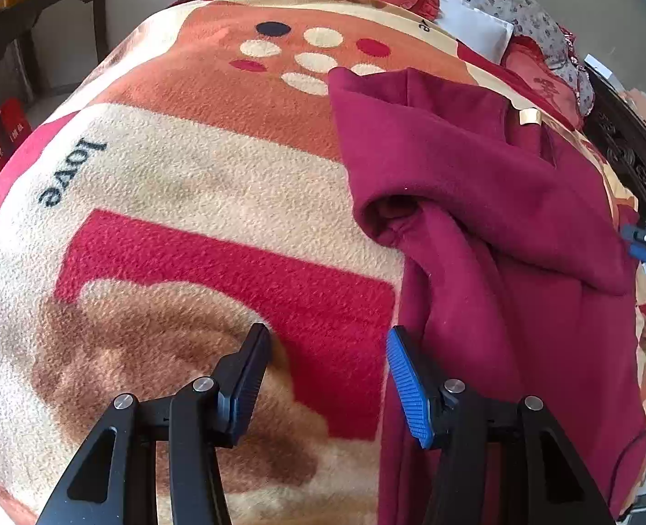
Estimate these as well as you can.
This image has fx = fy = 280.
Query: For point (x=256, y=376) and point (x=354, y=403), whose distance to the camera is larger?
Result: It's point (x=354, y=403).
Query: What is the true 3D distance from point (x=256, y=376) to point (x=164, y=372) in meters?
Result: Roughly 0.045 meters.
Query: the depth at point (x=465, y=340) in meters?
Result: I'd say 0.113 meters.
Query: Guess how far point (x=380, y=329) is from the lens. [meters]
Result: Its depth is about 0.133 meters.
Query: Find the real distance, not the image one, between point (x=380, y=329) and point (x=237, y=407). [meters]
Result: Somewhere around 0.083 meters.
